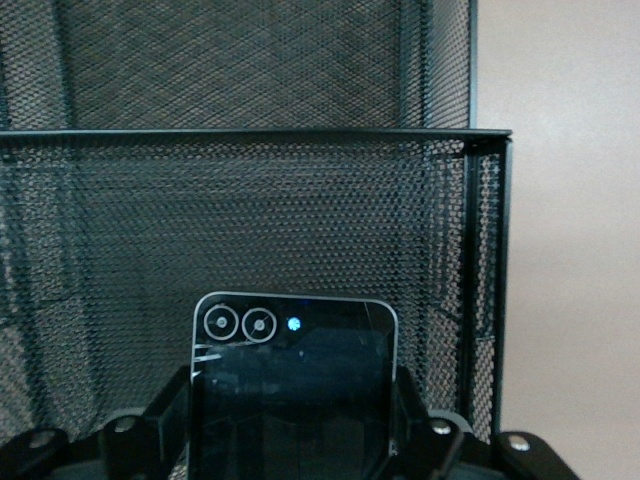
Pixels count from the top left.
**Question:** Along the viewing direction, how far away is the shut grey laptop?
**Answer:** shut grey laptop not found

